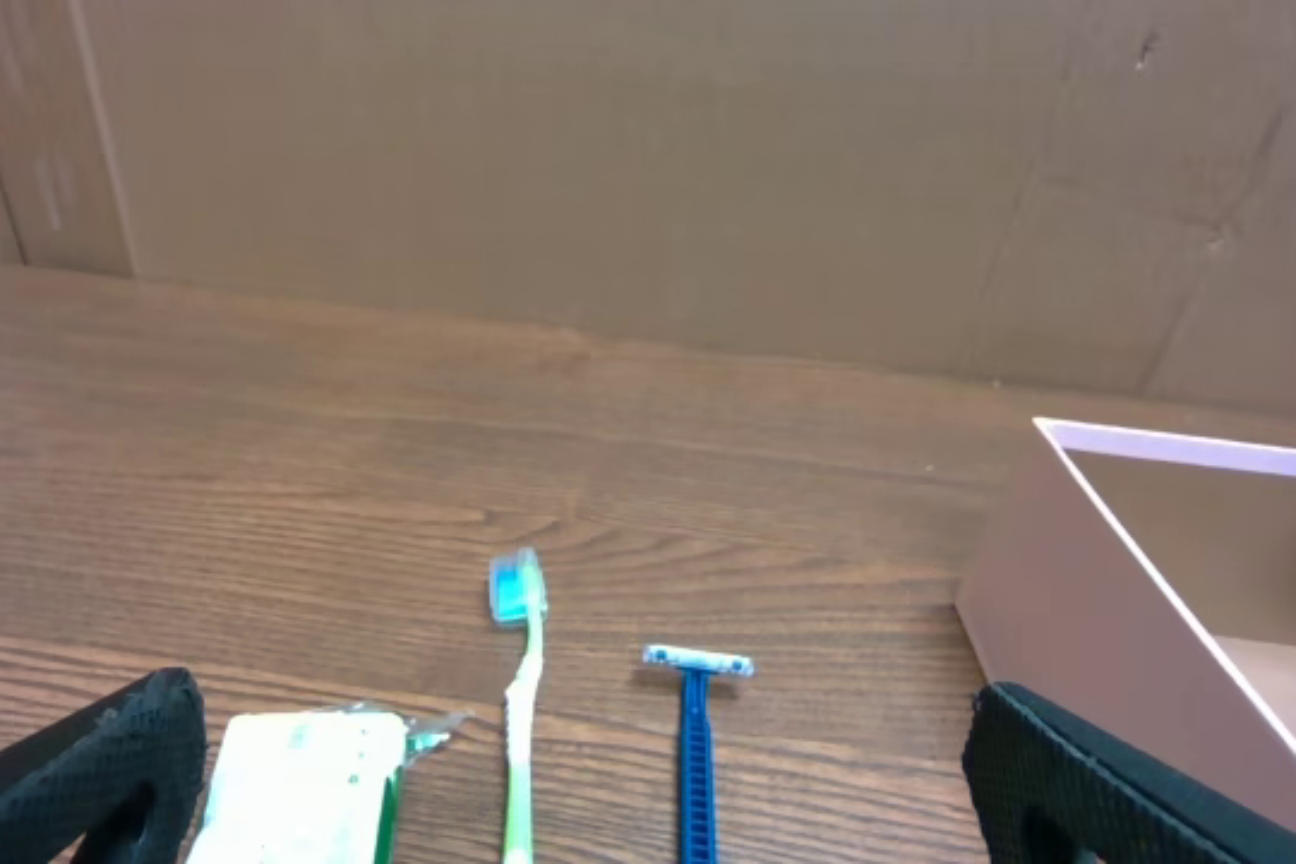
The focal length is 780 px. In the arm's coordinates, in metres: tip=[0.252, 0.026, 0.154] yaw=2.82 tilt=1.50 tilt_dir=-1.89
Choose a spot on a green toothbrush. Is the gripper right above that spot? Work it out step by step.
Green toothbrush: pixel (519, 591)
Going straight down, the gripper lands: below the picture
Offset right in the picture ≈ -0.017 m
Offset up in the picture ≈ 0.196 m
Picture right, in the arm's axes = (cos(yaw), sin(yaw)) = (cos(2.82), sin(2.82)) = (-0.949, 0.316)
Picture up, in the arm's axes = (-sin(yaw), cos(yaw)) = (-0.316, -0.949)
Move = offset right × picture right + offset up × picture up = -0.017 × (-0.949, 0.316) + 0.196 × (-0.316, -0.949) = (-0.046, -0.191) m
Target = tip + move = (0.252, 0.026) + (-0.046, -0.191) = (0.206, -0.165) m
Distance to move = √((-0.046)² + (-0.191)²) = 0.196 m
Lined up (within 0.02 m)? 0.196 ≥ 0.02, so no
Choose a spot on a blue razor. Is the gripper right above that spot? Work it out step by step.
Blue razor: pixel (699, 663)
Going straight down, the gripper lands: below the picture
Offset right in the picture ≈ 0.058 m
Offset up in the picture ≈ 0.158 m
Picture right, in the arm's axes = (cos(yaw), sin(yaw)) = (cos(2.82), sin(2.82)) = (-0.949, 0.316)
Picture up, in the arm's axes = (-sin(yaw), cos(yaw)) = (-0.316, -0.949)
Move = offset right × picture right + offset up × picture up = 0.058 × (-0.949, 0.316) + 0.158 × (-0.316, -0.949) = (-0.105, -0.132) m
Target = tip + move = (0.252, 0.026) + (-0.105, -0.132) = (0.147, -0.106) m
Distance to move = √((-0.105)² + (-0.132)²) = 0.169 m
Lined up (within 0.02 m)? 0.169 ≥ 0.02, so no
